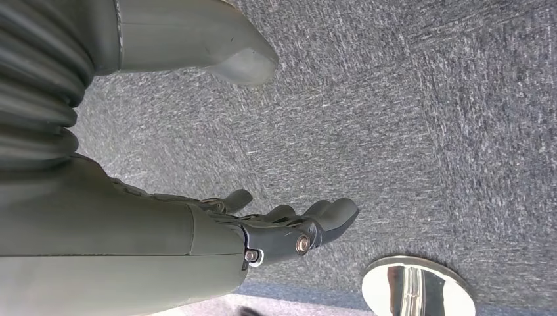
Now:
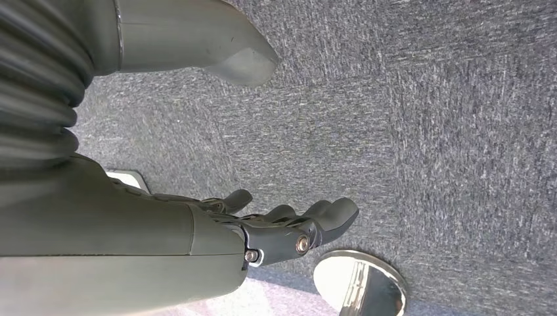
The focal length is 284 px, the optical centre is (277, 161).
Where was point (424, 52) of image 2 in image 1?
[451, 25]
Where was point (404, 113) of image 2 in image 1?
[438, 95]
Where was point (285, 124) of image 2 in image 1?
[309, 129]
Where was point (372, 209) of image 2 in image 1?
[416, 206]
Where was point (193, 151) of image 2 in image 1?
[218, 173]
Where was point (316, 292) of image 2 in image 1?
[366, 308]
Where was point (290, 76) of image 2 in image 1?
[309, 78]
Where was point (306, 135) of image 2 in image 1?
[333, 137]
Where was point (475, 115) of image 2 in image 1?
[521, 82]
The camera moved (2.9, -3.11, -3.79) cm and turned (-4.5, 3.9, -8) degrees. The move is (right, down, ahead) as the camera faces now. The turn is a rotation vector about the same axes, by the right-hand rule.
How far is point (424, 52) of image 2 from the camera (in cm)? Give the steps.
Same point in image 1: (451, 25)
Lens distortion: small
Corrected for the turn = (451, 25) rotated by (4.5, -3.9, 8) degrees = (450, 27)
Disparity in x = 450 - 424 = 26 px
Pixels from centre = 450 - 277 = 173 px
Depth = (focal length · move right - pixels from centre · move ahead) / disparity = (284 · 2.9 - 173 · (-3.79)) / 26 = (823.6 - (-655.67)) / 26 = 1479.27 / 26 = 56.9 cm
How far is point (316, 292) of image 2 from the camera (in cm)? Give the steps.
Same point in image 1: (366, 308)
Lens distortion: small
Corrected for the turn = (366, 308) rotated by (4.5, -3.9, 8) degrees = (324, 288)
Disparity in x = 324 - 316 = 8 px, too small to triangulate
Depth ≈ 114.6 cm
